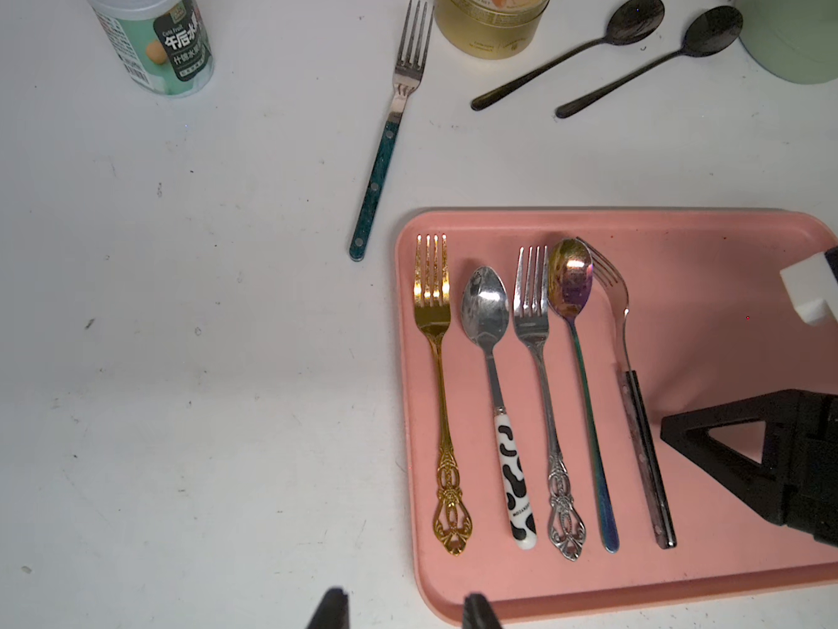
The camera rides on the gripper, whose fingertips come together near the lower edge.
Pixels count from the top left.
Operator: Does the gold fork at pixel (431, 278) lie on the left-hand or right-hand side of the gripper? Answer in a sentence.
Robot: To bring the tool in line with the gold fork at pixel (431, 278), nudge it right.
Operator: The black-and-white handle at pixel (507, 449) right of the gripper? True or false?
Robot: true
Operator: Operator question: is the ornate silver fork at pixel (565, 527) to the gripper's left in this view? True or false?
Robot: false
Operator: What's the spacing between the jaw tips and the teal-handled fork at pixel (411, 71)? Answer in a sentence.
Robot: The gap between the jaw tips and the teal-handled fork at pixel (411, 71) is about 394 millimetres.
